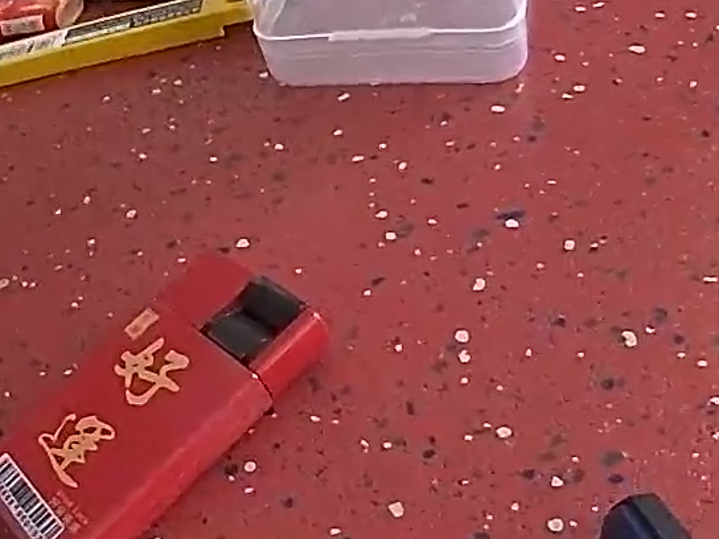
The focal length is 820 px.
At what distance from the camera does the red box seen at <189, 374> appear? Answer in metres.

0.145 metres

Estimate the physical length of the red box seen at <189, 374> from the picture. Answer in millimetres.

66 millimetres

